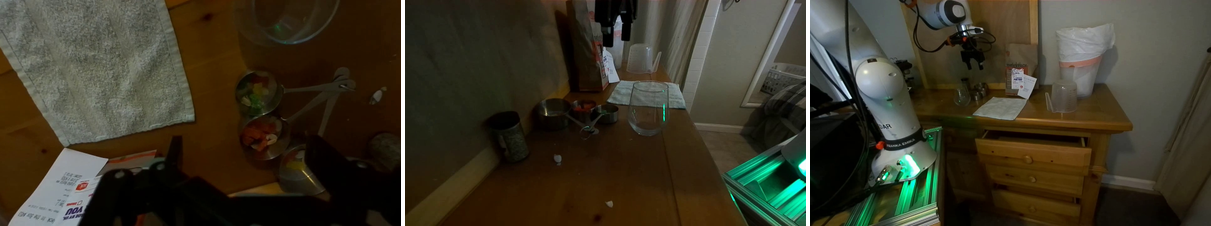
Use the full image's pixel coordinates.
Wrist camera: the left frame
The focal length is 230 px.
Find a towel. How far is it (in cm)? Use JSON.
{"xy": [103, 72], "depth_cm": 32.3}
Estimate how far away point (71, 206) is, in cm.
30.1
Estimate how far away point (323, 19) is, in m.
0.213
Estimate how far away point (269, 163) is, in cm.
38.2
